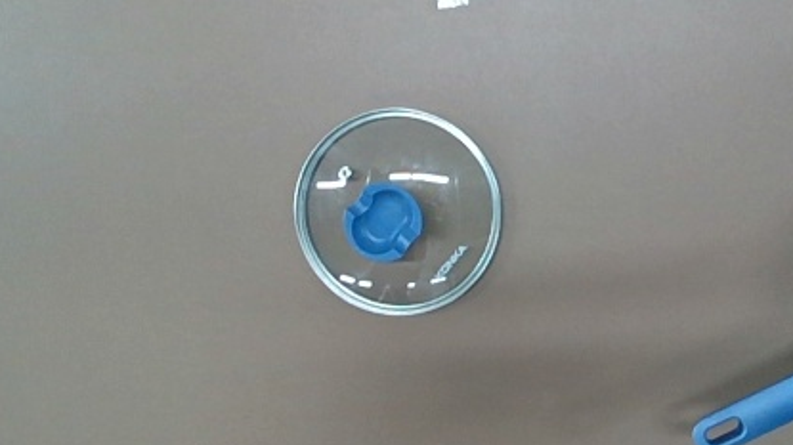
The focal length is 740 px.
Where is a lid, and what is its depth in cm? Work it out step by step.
Location: (457, 191)
Opposite edges: (398, 107), (398, 316)
Span in the image = 316 - 107 = 209 px
Real span ≈ 17.3 cm
Distance from the camera = focal length × real span / span in the image = 740 × 17.3 / 209 = 61.3 cm
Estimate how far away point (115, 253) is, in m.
0.637
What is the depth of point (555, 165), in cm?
60.1
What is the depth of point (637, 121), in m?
0.592
